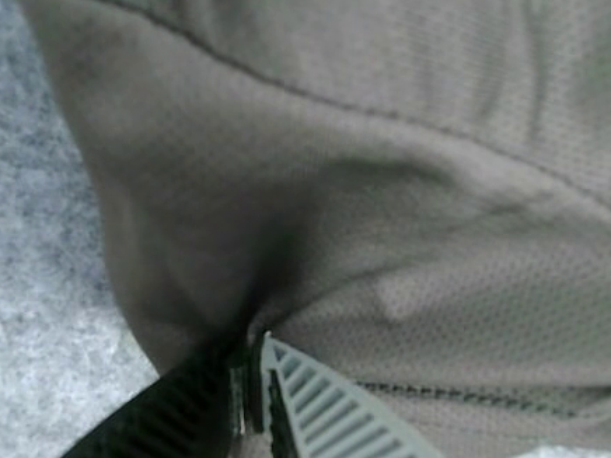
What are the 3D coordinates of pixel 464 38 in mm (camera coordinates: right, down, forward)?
(27, -32, 110)

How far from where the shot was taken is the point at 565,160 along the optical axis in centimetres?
11.5

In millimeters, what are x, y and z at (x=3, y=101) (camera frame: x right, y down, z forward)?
(-51, -22, 107)

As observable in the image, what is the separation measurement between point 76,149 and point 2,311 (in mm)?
36

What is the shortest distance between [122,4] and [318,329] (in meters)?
0.068

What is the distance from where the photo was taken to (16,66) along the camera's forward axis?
0.105m

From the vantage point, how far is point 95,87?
10.6 centimetres

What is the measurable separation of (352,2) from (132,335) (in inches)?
2.88

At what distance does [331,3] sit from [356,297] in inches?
2.08

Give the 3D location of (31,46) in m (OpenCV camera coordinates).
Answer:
(-0.045, -0.030, 0.104)

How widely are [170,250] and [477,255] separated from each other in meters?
0.057

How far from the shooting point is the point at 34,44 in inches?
4.08

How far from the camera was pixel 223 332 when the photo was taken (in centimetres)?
12.5

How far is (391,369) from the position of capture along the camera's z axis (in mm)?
124

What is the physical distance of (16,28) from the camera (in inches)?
4.04

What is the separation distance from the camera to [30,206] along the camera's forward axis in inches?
4.45

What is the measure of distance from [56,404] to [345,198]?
7.2 centimetres

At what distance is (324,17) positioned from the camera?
4.20 inches
